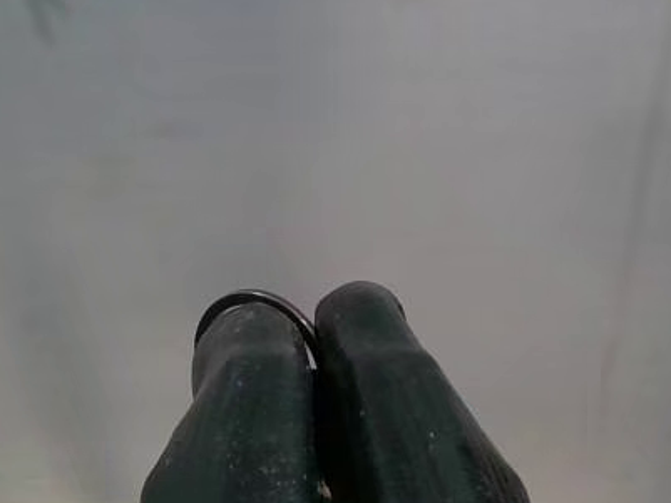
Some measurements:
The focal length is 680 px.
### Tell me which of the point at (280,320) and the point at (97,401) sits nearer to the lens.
the point at (280,320)

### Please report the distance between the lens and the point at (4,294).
758 mm

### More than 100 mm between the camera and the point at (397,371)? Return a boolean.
false

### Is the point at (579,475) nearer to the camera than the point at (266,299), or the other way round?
the point at (266,299)

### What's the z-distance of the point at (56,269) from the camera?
748 mm

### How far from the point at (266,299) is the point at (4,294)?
766 mm

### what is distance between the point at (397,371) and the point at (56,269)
754 mm

